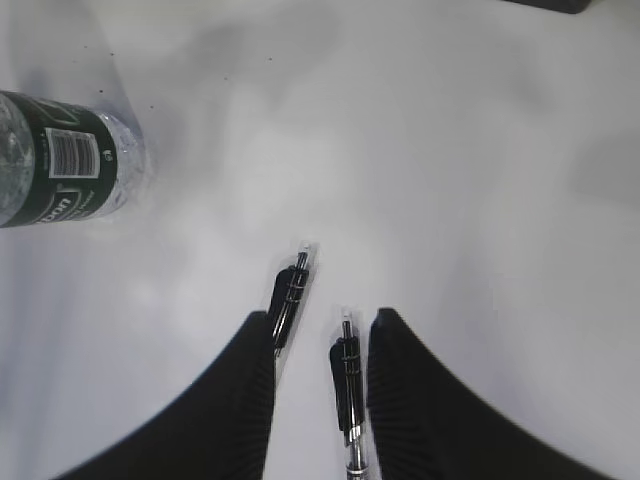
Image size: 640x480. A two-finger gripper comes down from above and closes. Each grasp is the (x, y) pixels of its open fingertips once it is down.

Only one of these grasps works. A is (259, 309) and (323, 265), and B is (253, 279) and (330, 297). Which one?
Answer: B

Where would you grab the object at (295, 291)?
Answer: [[256, 283], [321, 307]]

